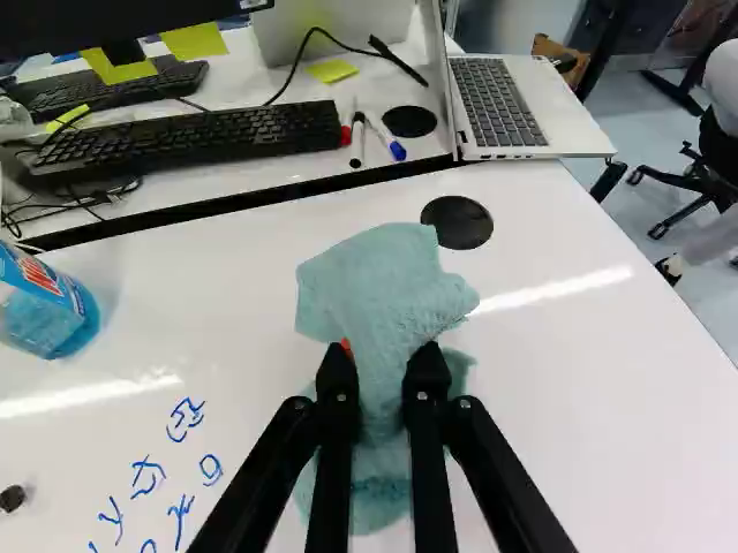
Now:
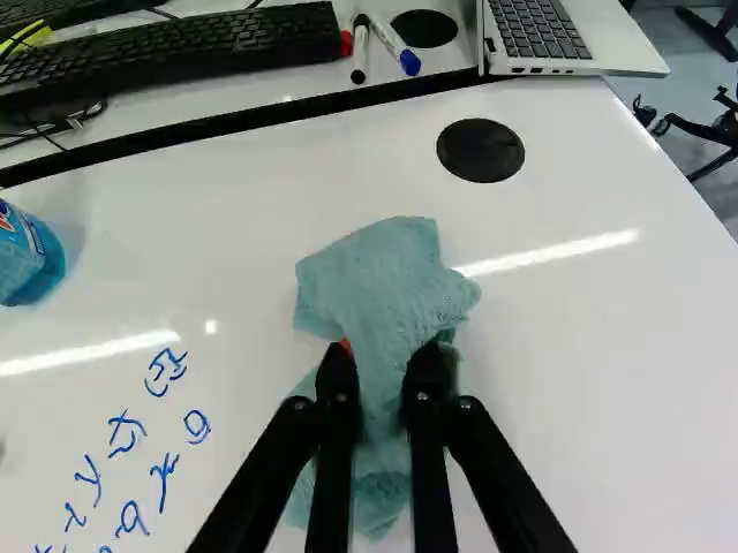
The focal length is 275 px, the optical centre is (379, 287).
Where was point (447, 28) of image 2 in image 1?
[428, 120]
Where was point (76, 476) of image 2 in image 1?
[100, 516]
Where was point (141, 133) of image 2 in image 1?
[173, 207]
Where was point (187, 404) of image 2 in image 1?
[203, 449]
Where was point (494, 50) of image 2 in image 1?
[466, 141]
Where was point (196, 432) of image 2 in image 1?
[210, 475]
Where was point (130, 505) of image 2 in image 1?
[149, 543]
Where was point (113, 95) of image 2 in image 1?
[148, 175]
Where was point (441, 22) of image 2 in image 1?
[422, 116]
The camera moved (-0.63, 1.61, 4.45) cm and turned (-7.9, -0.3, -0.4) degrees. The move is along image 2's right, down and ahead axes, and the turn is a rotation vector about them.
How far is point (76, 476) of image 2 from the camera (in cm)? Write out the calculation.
In image 1: (100, 516)
Lens distortion: too large to triangulate
Depth ≈ 18.2 cm
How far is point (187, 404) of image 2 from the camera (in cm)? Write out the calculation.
In image 1: (203, 449)
Lens distortion: small
Without the rotation = (203, 449) rotated by (7.9, 0.3, 0.4) degrees = (216, 400)
Shift in x = 216 - 187 = 29 px
Pixels from centre = 216 - 379 = -163 px
Depth = (focal length * move right - pixels from centre * move ahead) / shift = (275 * (-0.63) - (-163) * 4.45) / 29 = (-173.25 - (-725.35)) / 29 = 552.1 / 29 = 19.0 cm
